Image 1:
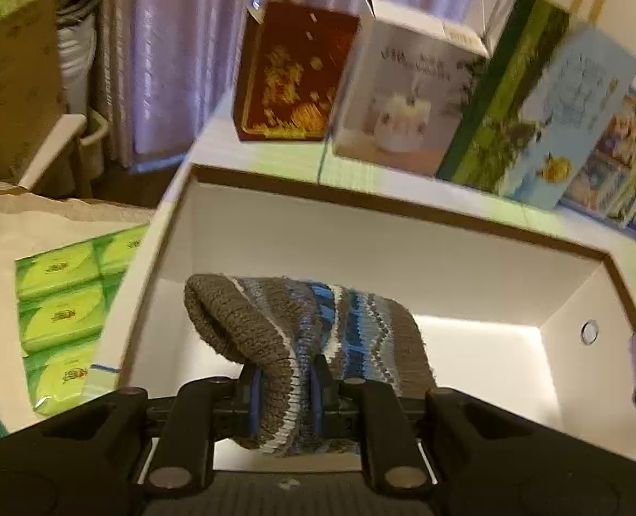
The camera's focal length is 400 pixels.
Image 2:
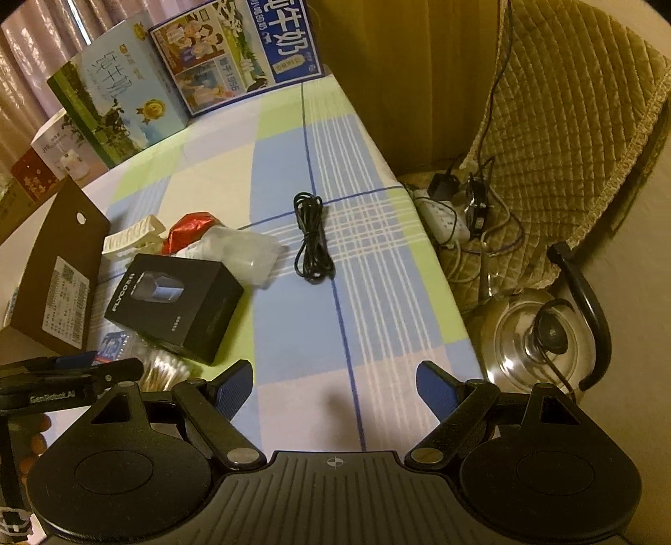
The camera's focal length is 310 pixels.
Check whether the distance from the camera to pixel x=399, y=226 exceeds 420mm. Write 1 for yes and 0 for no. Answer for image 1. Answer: 0
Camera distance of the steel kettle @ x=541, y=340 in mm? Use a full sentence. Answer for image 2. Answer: The steel kettle @ x=541, y=340 appears at a camera distance of 300mm.
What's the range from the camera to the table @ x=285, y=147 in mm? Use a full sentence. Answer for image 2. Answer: Seen from the camera, the table @ x=285, y=147 lies at a depth of 389mm.
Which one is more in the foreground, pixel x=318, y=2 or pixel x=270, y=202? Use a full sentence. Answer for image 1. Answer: In the comparison between pixel x=318, y=2 and pixel x=270, y=202, the closer to the camera is pixel x=270, y=202.
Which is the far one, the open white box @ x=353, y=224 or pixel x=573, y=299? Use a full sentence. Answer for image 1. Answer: Of the open white box @ x=353, y=224 and pixel x=573, y=299, the one farther from the camera is pixel x=573, y=299.
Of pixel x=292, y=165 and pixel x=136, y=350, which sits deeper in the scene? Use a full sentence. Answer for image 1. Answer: Comparing how far pixel x=292, y=165 and pixel x=136, y=350 are from the camera, the farther is pixel x=292, y=165.
